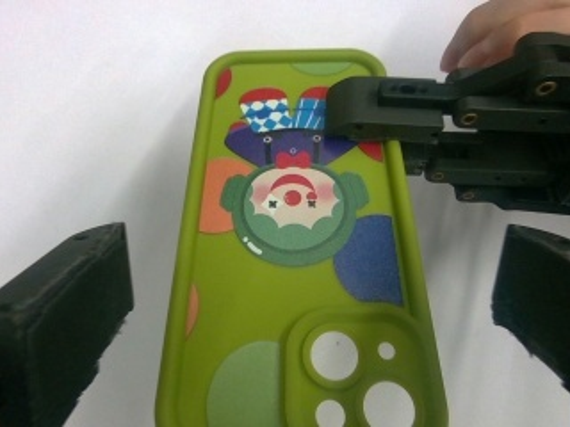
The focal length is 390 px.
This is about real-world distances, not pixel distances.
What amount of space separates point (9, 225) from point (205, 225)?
136 mm

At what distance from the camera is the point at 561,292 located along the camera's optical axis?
7.2cm

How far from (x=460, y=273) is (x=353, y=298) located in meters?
0.139

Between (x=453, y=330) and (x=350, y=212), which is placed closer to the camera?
(x=350, y=212)

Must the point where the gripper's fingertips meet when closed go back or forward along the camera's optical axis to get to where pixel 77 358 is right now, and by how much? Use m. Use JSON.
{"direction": "back", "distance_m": 0.045}

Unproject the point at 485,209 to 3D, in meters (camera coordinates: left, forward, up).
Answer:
(-0.129, 0.250, 0.003)

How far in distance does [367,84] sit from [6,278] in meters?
0.190

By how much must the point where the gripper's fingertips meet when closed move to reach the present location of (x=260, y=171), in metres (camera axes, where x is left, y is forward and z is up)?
(0.016, 0.023, 0.022)

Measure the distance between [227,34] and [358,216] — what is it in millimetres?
204

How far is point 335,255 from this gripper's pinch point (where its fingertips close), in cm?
1.4

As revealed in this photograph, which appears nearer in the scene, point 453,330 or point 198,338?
point 198,338

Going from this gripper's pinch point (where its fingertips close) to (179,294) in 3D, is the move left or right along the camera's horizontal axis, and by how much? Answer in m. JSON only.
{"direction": "left", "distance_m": 0.039}

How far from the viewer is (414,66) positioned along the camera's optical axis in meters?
0.290

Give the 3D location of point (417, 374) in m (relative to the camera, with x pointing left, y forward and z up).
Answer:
(-0.036, 0.106, -0.044)

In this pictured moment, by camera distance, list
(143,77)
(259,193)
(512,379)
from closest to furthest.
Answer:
1. (259,193)
2. (512,379)
3. (143,77)

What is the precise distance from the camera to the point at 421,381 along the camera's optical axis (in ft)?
0.344

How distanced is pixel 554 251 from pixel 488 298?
170mm

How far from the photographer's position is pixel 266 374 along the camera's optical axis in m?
0.108

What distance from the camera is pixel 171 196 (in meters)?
0.218

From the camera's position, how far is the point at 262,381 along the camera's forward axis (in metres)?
0.107

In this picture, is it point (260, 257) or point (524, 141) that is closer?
point (260, 257)

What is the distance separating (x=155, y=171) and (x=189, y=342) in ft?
0.446

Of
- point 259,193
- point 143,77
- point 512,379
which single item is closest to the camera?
point 259,193

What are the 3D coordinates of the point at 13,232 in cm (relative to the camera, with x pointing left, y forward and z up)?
(14.1, 19.6, -1.0)

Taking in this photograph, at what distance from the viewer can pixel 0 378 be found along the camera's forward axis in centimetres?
5.7

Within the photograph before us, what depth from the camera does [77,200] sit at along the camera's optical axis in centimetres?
20.8

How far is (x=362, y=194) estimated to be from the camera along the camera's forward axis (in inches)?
5.22
